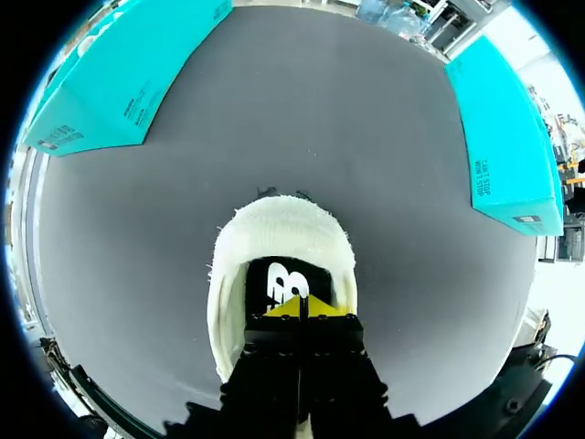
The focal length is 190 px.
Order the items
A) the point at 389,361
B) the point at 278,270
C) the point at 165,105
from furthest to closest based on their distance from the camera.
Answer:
the point at 389,361 → the point at 165,105 → the point at 278,270

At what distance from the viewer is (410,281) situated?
0.587 feet

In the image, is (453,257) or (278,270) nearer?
(278,270)

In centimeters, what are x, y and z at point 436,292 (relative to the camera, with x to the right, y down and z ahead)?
(16.0, 8.2, 18.5)

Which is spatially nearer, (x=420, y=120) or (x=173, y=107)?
(x=173, y=107)

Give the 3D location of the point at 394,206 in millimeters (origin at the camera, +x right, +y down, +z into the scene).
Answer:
(89, -19, 176)

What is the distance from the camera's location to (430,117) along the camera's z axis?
0.187 meters

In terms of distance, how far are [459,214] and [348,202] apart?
0.162 metres

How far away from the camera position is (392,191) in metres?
0.176

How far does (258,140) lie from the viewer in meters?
0.160

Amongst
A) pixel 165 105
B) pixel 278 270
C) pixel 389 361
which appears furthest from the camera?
pixel 389 361

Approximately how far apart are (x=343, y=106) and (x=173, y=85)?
0.209 meters

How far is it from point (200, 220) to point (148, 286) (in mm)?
99

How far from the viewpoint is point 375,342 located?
17.4 centimetres

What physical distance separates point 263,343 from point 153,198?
17.4 cm

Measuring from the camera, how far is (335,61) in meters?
0.172

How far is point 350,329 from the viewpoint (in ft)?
0.227

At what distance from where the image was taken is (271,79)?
16.2 centimetres

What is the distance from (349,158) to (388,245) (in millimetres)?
91

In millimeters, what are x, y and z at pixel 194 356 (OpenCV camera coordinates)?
(-123, 145, 149)

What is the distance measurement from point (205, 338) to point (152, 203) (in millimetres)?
147

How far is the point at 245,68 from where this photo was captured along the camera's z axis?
6.21 inches

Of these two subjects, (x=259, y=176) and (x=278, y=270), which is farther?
(x=259, y=176)
